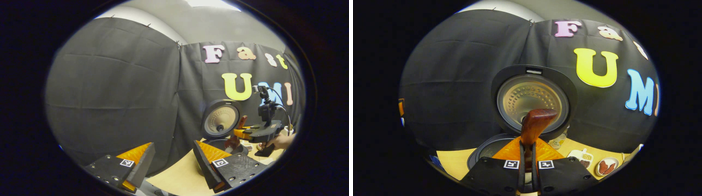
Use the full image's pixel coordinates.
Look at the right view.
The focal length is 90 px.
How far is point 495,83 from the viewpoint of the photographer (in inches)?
8.35

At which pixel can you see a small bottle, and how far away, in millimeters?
(558,141), 405 millimeters

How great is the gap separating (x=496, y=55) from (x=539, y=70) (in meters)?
0.694

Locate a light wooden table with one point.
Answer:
(453, 160)

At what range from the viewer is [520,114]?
0.841ft

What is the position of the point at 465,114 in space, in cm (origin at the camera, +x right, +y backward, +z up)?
(-53.5, -58.3, -14.0)

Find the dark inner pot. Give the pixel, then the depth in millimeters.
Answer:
(489,150), 203 millimeters

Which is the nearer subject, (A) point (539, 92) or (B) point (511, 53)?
(A) point (539, 92)

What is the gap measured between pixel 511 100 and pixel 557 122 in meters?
0.146

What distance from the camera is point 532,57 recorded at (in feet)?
2.424

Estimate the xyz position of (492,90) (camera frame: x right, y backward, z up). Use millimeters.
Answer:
(-100, -227, 29)

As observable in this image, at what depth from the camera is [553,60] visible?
25.05 inches

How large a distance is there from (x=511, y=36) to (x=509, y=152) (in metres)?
1.027

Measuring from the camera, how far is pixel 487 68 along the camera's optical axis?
635 millimetres

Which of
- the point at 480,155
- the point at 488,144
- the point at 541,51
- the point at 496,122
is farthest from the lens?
the point at 496,122

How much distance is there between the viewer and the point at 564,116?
20.9 cm

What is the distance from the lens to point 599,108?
448mm

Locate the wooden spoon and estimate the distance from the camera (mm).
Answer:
(534,123), 77 mm

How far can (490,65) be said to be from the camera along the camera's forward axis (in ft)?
2.121

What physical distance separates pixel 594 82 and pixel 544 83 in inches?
19.93

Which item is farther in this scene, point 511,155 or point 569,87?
point 569,87
